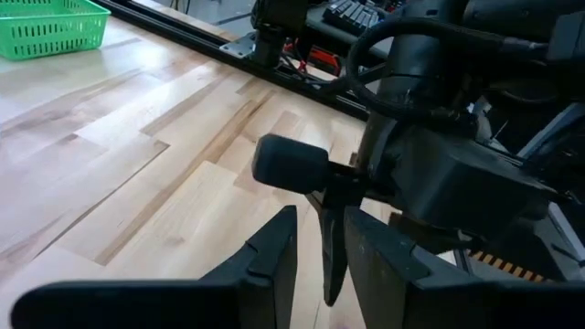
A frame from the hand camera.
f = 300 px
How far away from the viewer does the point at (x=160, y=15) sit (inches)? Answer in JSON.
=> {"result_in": 24.0}
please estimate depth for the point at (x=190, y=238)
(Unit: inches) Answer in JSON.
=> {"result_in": 10.3}
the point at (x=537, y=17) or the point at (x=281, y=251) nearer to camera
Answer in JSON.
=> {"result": "point at (x=281, y=251)"}
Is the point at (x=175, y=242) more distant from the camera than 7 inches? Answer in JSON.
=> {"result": true}
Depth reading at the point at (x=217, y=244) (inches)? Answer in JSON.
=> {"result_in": 10.4}
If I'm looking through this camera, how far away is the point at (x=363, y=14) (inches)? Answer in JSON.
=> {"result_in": 38.1}
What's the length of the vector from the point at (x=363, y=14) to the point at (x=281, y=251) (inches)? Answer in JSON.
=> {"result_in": 41.9}
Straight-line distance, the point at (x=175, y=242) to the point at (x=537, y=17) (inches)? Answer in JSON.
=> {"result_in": 10.8}
